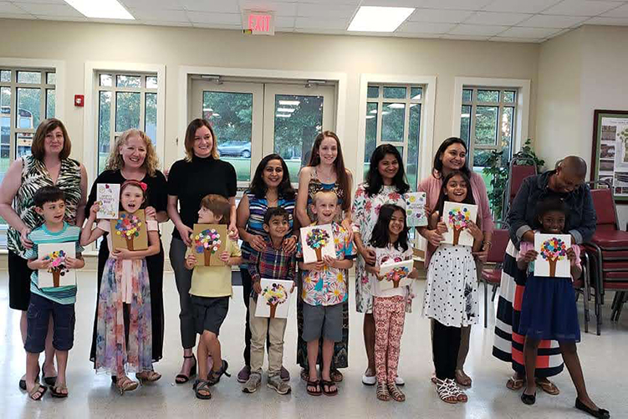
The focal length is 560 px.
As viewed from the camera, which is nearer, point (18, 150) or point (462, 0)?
point (462, 0)

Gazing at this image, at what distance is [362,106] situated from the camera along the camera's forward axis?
21.6 feet

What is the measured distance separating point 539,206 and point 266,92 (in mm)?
4340

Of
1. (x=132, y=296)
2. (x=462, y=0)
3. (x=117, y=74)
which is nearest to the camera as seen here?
(x=132, y=296)

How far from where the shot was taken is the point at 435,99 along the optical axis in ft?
21.8

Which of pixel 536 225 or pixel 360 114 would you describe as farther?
pixel 360 114

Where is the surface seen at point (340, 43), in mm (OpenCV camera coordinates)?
(313, -1936, 6543)

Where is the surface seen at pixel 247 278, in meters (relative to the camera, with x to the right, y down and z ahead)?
(-0.39, 0.40, 3.25)

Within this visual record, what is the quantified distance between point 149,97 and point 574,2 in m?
4.61

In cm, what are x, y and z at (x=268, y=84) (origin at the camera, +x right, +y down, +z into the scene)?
(-55, -151, 672)

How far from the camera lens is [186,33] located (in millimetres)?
6406

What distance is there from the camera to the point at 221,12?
568 cm

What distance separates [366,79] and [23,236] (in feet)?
14.9

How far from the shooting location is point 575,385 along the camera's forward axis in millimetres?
3072

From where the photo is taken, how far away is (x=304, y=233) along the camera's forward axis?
118 inches

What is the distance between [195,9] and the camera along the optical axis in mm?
5645

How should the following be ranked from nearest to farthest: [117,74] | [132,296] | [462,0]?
1. [132,296]
2. [462,0]
3. [117,74]

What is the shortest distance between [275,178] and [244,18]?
3.00 metres

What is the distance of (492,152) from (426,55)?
55.6 inches

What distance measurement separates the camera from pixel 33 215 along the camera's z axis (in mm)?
2963

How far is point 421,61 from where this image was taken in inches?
261

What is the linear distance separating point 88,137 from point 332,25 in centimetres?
303

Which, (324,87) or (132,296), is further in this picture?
(324,87)
